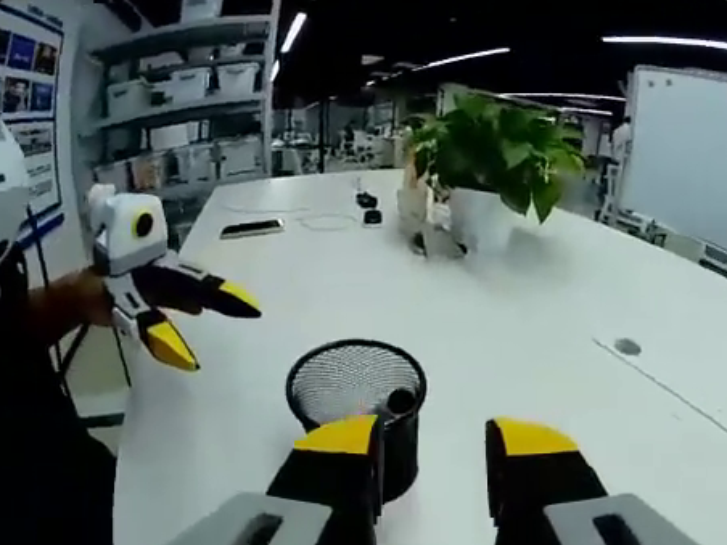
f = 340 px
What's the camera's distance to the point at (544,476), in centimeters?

Around 7 cm.

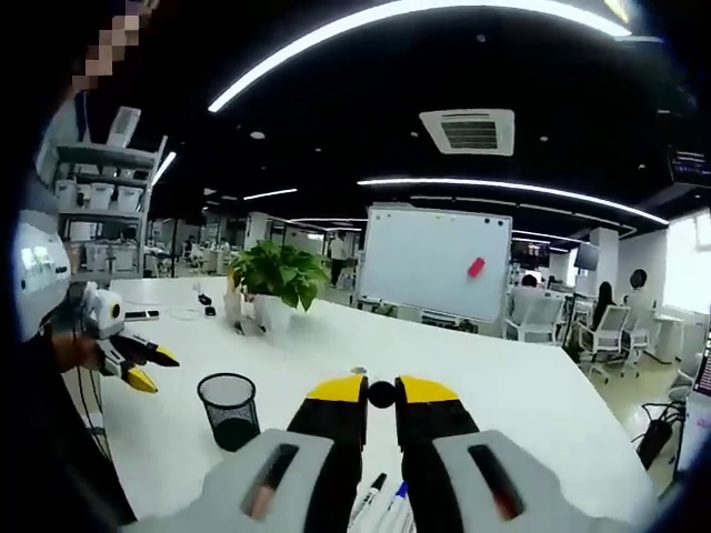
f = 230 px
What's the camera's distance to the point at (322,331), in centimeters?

Around 87 cm.

